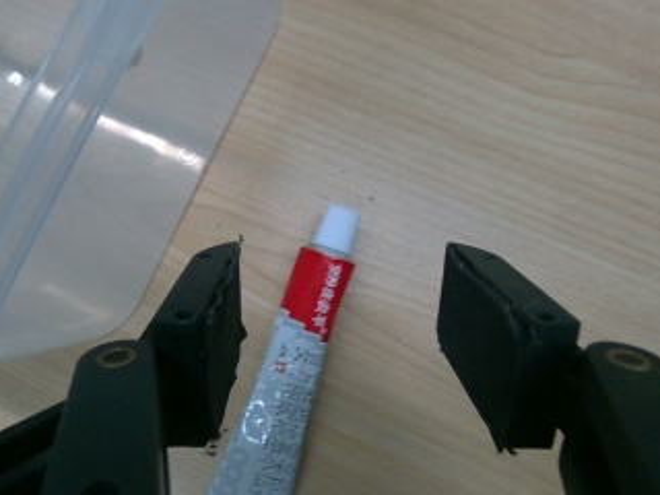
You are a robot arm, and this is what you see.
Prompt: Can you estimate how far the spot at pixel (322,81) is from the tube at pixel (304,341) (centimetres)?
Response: 10.7 cm.

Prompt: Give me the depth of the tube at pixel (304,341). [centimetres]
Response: 15.7 cm.

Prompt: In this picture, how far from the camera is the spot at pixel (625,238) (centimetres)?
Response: 18.5 cm.

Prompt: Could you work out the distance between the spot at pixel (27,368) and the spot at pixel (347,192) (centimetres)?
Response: 14.3 cm.

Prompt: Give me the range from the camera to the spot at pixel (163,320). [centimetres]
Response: 7.1 cm.

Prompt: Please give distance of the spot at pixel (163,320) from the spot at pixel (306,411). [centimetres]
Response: 9.9 cm.

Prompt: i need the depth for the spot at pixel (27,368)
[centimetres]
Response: 16.6 cm.

